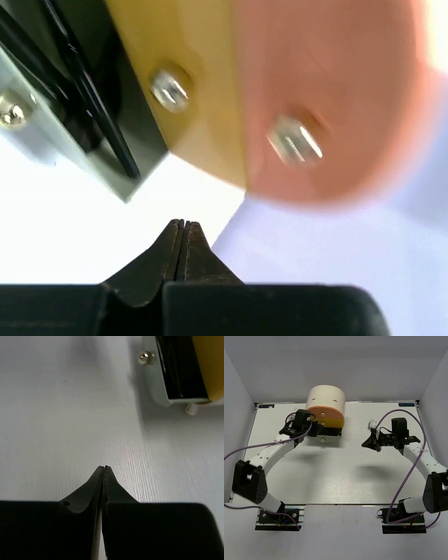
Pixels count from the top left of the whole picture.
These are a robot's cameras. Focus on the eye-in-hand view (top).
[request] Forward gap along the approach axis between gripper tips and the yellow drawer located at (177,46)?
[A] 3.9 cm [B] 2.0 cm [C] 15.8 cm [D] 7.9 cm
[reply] D
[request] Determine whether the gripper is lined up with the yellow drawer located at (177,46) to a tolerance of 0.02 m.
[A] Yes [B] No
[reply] B
